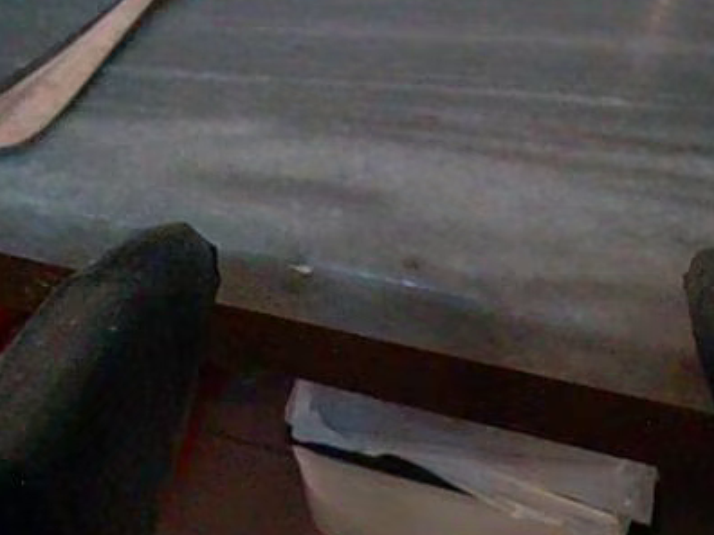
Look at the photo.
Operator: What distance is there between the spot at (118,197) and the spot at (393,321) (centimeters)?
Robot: 5.0 centimeters
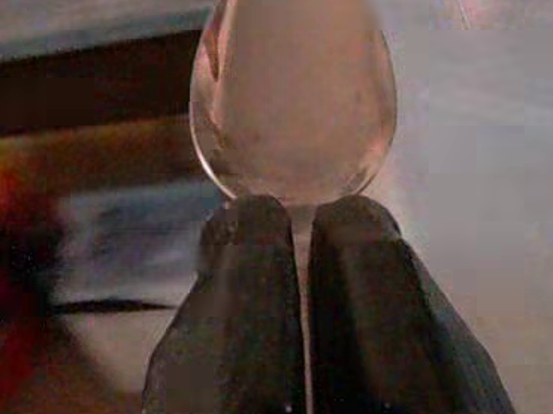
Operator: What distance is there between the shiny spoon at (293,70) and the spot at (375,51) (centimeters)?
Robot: 1.8 centimeters
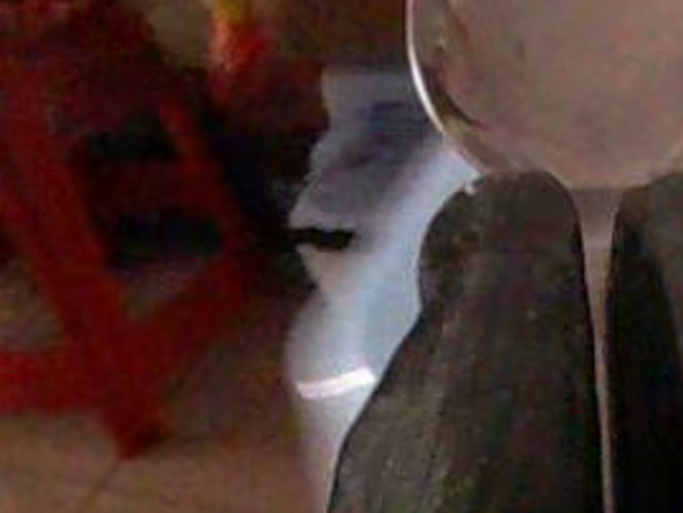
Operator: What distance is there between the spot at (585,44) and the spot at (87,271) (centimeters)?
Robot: 102.4 centimeters
